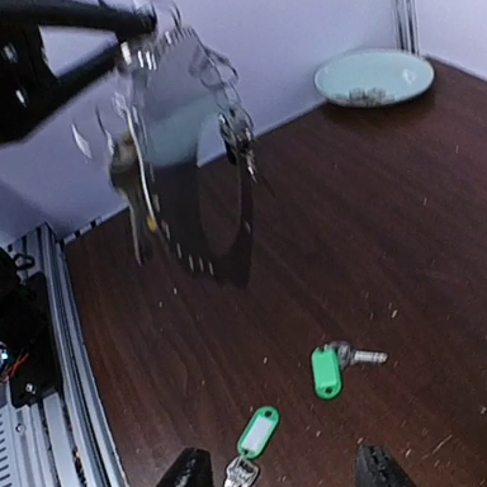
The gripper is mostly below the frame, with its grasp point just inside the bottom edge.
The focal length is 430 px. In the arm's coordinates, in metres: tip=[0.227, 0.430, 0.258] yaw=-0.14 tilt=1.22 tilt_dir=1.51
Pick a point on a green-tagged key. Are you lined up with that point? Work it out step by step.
Green-tagged key: at (258, 435)
Spot straight below the gripper: below the image
Error right in the image ≈ -0.073 m
Error up in the image ≈ 0.097 m
Image right, in the arm's axes = (cos(yaw), sin(yaw)) = (cos(-0.14), sin(-0.14)) = (0.990, -0.140)
Image up, in the arm's axes = (-sin(yaw), cos(yaw)) = (0.140, 0.990)
Move = error right * image right + error up * image up = -0.073 * (0.990, -0.140) + 0.097 * (0.140, 0.990) = (-0.059, 0.106) m
New position = tip + move = (0.227, 0.430) + (-0.059, 0.106) = (0.168, 0.536) m
Distance to move = sqrt((-0.059)^2 + 0.106^2) = 0.121 m
Lined up (within 0.02 m)? 0.121 >= 0.02, so no
